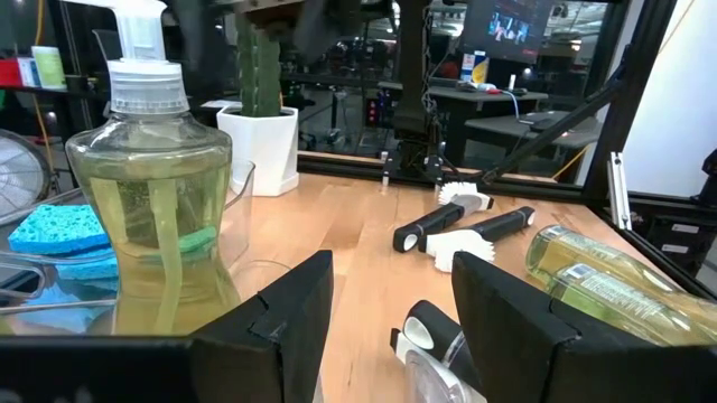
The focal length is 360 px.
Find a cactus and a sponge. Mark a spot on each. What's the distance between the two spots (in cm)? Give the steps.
Cactus: pixel (260, 71), depth: about 56.9 cm
Sponge: pixel (61, 230), depth: about 31.3 cm
Gap in the image plane: about 25.4 cm
Depth gap = 56.9 - 31.3 = 25.6 cm
Distance = sqrt(gap in the image plane^2 + depth gap^2) = sqrt(25.4^2 + 25.6^2) = 36.1 cm
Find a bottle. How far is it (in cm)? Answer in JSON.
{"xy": [150, 161], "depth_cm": 14.3}
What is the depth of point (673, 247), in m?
0.785
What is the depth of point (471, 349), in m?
0.092
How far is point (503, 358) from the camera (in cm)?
7.5
